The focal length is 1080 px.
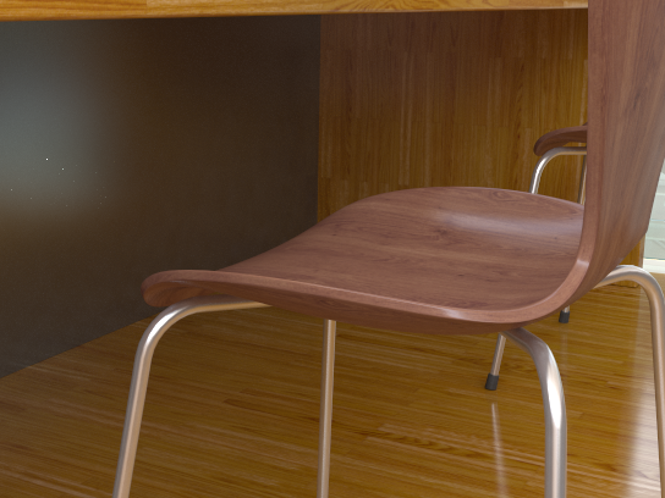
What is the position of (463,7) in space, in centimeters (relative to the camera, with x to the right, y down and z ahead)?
(14, -26, 118)

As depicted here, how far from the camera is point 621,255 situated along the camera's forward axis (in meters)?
0.77

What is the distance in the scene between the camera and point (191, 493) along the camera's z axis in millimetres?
1270

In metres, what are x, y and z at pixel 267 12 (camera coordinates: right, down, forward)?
(-0.05, -0.18, 0.81)

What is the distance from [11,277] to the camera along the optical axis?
163 centimetres

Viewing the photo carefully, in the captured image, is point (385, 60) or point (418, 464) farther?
point (385, 60)

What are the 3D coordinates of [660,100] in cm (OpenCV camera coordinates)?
(21, -9, 71)

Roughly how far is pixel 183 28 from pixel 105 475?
37.5 inches

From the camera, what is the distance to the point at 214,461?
1.36 m

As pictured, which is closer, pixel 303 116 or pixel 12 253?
pixel 12 253

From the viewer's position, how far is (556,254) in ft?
2.88

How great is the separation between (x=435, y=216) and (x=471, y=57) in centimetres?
141

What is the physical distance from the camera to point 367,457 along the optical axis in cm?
139

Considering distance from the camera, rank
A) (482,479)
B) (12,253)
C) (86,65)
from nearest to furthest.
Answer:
(482,479)
(12,253)
(86,65)

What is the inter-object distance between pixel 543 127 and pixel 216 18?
2.34ft

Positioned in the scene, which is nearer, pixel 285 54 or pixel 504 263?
pixel 504 263

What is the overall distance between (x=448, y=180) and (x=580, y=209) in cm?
146

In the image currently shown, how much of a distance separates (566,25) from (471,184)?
0.38 meters

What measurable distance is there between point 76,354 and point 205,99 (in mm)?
585

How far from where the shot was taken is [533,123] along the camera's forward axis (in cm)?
229

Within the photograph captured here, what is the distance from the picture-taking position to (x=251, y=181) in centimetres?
226

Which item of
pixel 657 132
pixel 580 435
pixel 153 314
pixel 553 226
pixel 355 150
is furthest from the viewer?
pixel 355 150

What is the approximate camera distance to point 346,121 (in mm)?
2475
